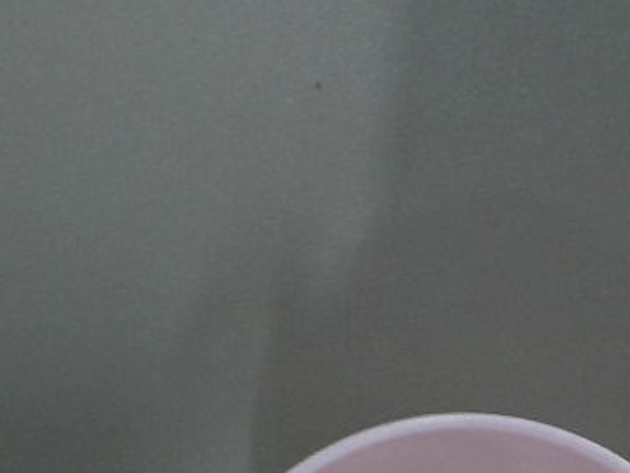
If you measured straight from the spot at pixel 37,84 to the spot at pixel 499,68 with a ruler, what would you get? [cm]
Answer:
12.7 centimetres.
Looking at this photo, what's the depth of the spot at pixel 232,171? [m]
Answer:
0.223 metres.
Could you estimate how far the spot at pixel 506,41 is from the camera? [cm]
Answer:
22.1 centimetres.
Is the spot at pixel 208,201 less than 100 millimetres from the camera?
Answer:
No.
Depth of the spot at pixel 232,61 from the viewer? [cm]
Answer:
22.4 centimetres.
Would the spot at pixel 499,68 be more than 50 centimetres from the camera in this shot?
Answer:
No.
